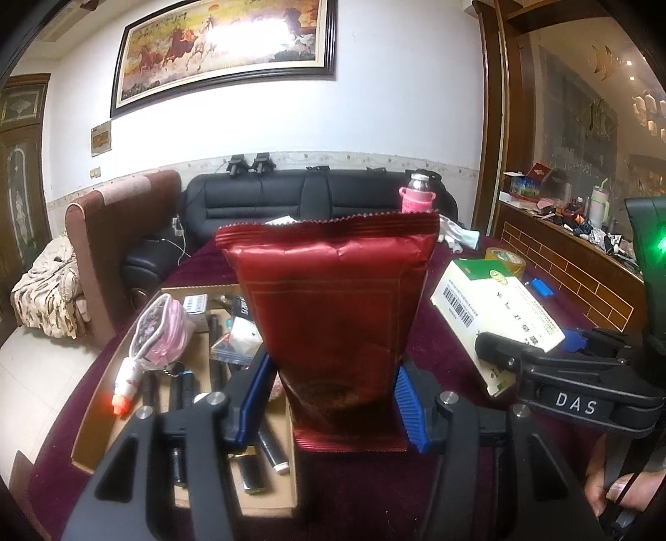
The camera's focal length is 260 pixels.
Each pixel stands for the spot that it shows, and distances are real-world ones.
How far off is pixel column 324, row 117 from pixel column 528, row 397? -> The segment joining pixel column 528, row 397 and pixel column 324, row 117 has a length of 185.4 cm.
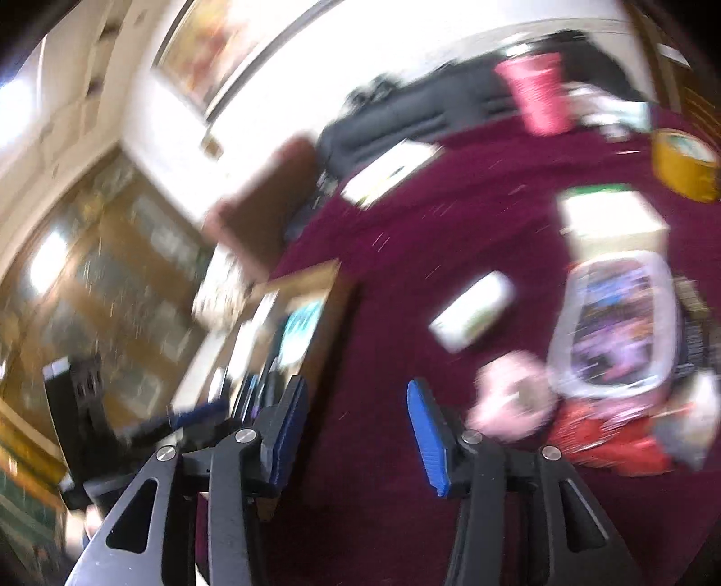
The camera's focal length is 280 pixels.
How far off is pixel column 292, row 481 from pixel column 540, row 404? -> The segment joining pixel column 540, row 404 and pixel column 292, row 481 has a length of 22.1 cm.
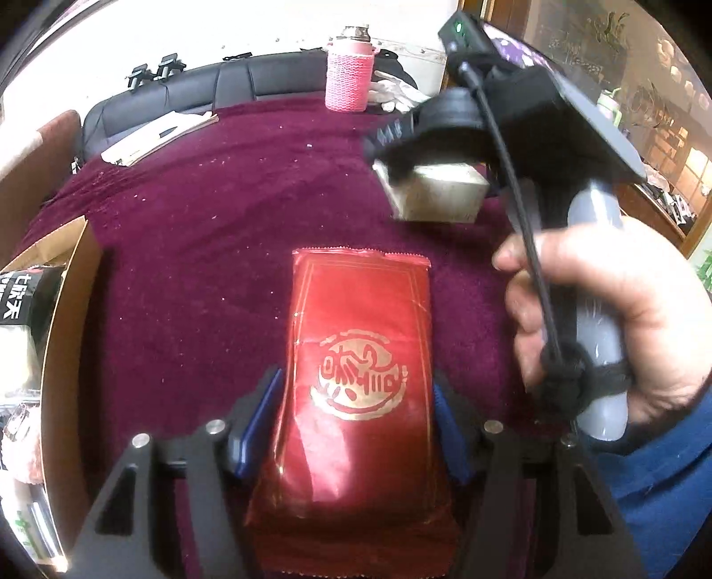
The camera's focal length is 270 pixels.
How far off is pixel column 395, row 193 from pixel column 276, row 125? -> The segment joining pixel column 276, row 125 and pixel column 395, row 193 has a length of 27.1 cm.
